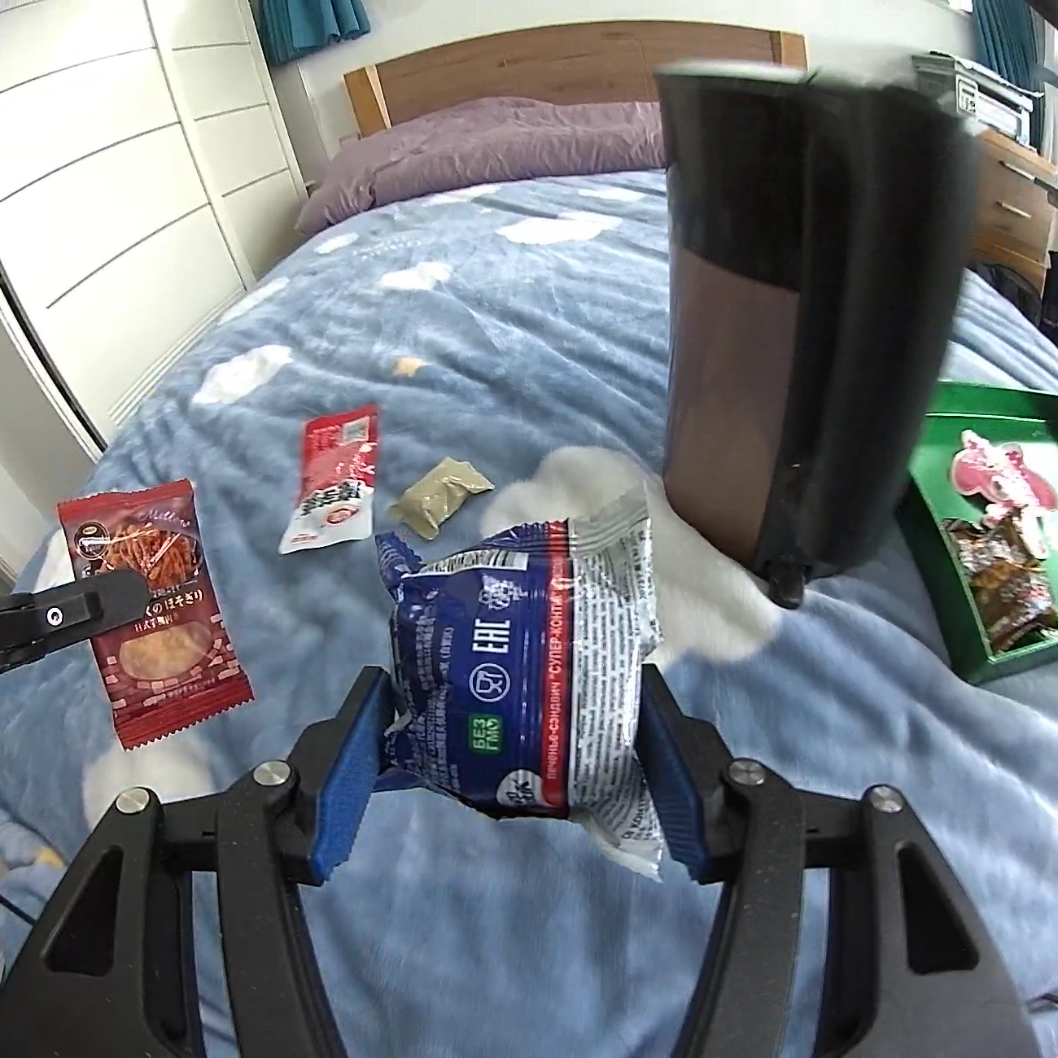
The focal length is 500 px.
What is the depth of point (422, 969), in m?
0.148
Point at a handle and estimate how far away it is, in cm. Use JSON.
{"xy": [872, 339], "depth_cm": 8.6}
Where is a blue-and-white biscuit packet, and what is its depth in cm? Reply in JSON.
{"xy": [523, 652], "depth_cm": 9.5}
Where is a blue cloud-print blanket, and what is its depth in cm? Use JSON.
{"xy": [442, 326], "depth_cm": 45.0}
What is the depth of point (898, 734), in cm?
16.4
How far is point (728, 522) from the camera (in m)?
0.237
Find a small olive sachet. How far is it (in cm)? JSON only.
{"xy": [442, 497], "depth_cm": 29.1}
